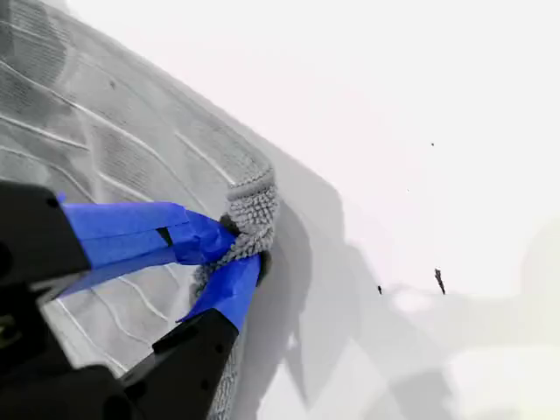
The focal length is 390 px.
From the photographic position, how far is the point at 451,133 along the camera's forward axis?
147 mm

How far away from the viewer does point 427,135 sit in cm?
15.0

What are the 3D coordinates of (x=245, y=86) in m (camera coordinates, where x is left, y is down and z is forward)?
(0.017, -0.056, 0.179)

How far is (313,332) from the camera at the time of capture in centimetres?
17.1

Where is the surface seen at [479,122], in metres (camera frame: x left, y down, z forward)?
(-0.071, -0.032, 0.143)

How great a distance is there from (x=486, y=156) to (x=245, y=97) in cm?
10.2

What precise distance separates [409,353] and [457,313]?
0.080 ft

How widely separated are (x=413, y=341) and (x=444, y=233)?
0.144ft

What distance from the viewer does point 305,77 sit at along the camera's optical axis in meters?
0.168

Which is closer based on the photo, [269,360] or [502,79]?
[502,79]

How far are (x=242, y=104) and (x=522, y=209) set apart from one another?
4.73 inches

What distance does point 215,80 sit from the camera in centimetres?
18.5

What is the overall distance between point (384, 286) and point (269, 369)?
6.7cm

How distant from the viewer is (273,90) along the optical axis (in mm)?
174

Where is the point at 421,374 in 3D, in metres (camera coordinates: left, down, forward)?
(-0.053, 0.064, 0.154)

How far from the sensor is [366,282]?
0.161 m

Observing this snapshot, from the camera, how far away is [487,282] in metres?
0.144

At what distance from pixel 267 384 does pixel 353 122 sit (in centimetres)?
12.3

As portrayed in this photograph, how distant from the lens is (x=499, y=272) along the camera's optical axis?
0.466ft
